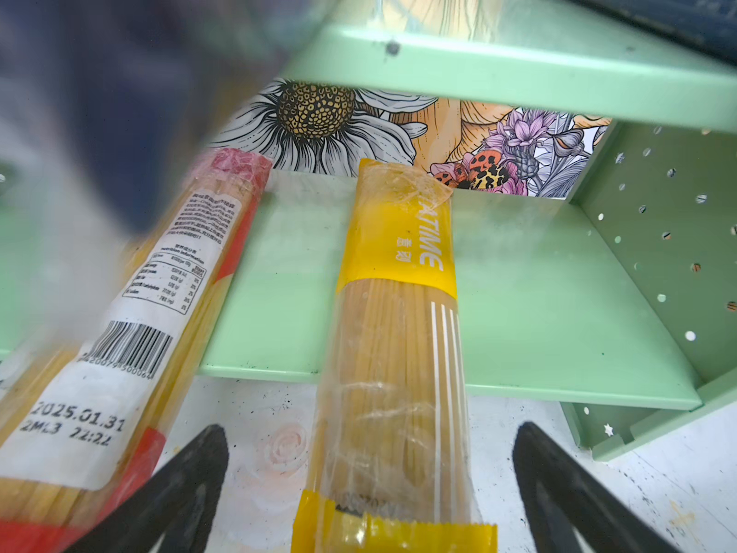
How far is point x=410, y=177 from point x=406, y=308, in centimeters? Around 13.6 centimetres
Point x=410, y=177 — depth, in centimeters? Around 26.0 centimetres
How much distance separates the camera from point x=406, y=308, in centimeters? Around 16.3 centimetres
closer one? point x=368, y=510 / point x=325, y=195 Point x=368, y=510
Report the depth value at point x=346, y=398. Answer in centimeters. Around 13.3 centimetres
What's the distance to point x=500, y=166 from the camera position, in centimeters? Around 52.5 centimetres
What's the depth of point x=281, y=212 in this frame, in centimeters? Around 26.0 centimetres
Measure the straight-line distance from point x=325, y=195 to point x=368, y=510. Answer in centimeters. Around 23.0 centimetres
